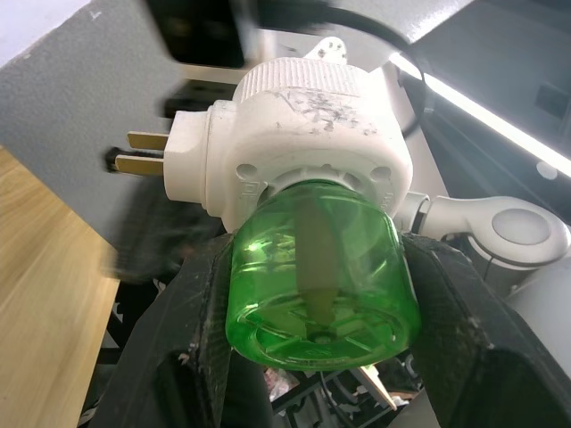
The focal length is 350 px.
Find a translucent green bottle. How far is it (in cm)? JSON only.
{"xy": [322, 294], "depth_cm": 6.8}
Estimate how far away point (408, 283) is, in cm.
7.5
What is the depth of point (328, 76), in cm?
10.3
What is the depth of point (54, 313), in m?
0.338
